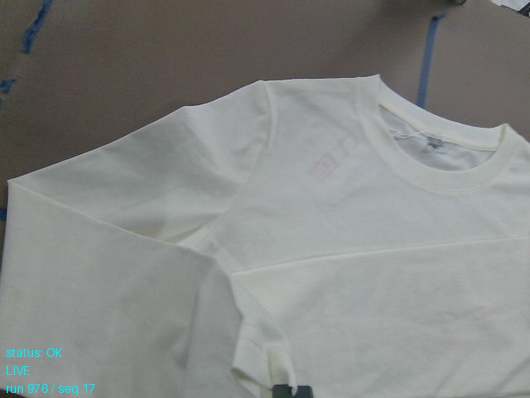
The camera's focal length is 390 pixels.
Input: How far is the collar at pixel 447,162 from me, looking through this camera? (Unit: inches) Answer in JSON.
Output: {"answer_in": 16.5}
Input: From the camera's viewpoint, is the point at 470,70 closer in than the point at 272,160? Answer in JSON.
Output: {"answer": false}
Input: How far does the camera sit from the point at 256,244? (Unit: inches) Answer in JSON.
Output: {"answer_in": 13.9}
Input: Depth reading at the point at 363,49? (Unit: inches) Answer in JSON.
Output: {"answer_in": 16.9}
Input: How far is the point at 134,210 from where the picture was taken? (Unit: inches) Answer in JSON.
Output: {"answer_in": 13.3}
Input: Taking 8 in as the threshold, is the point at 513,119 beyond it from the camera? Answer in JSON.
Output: {"answer": true}
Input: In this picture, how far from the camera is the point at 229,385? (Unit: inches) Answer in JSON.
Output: {"answer_in": 8.4}
